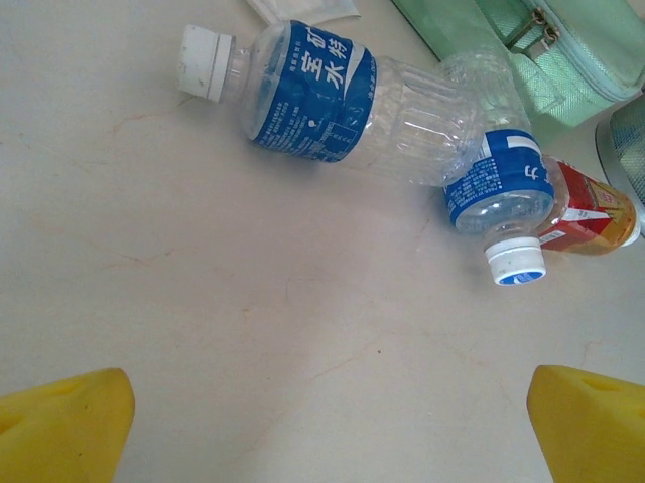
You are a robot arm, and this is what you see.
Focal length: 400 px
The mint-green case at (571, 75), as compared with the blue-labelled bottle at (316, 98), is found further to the right in the image.
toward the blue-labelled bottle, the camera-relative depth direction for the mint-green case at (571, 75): closer
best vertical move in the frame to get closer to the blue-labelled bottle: up
